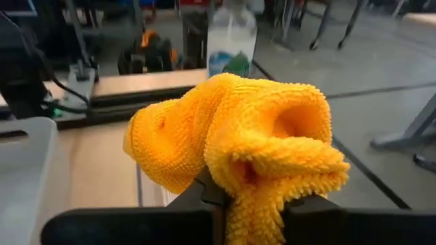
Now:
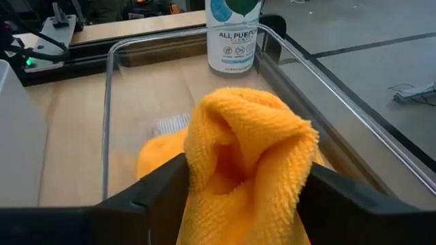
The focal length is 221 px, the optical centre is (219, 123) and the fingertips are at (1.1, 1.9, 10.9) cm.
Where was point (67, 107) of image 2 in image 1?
[88, 152]
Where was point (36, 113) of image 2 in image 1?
[62, 157]
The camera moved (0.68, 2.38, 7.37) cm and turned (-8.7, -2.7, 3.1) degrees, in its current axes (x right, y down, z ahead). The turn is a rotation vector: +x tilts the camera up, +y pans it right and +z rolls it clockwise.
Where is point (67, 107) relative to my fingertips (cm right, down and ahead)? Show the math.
Same point in image 1: (88, 152)
Lens distortion: small
Without the rotation = (88, 152) rotated by (8.7, 2.7, -3.1) degrees = (104, 124)
Shift in x = 104 - 67 = 37 px
Pixels from centre = 104 - 219 = -115 px
Depth = (focal length * move right - pixels from centre * move ahead) / shift = (221 * 0.68 - (-115) * 7.37) / 37 = (150.28 - (-847.55)) / 37 = 997.83 / 37 = 27.0 cm
Right of the camera: about -18.8 cm
Down from the camera: about -1.9 cm
Offset = (right, down, depth) - fingertips = (-18.8, -1.9, 27.0) - (1.1, 1.9, 10.9) = (-19.9, -3.8, 16.1) cm
Would the fingertips close on that exact spot? no
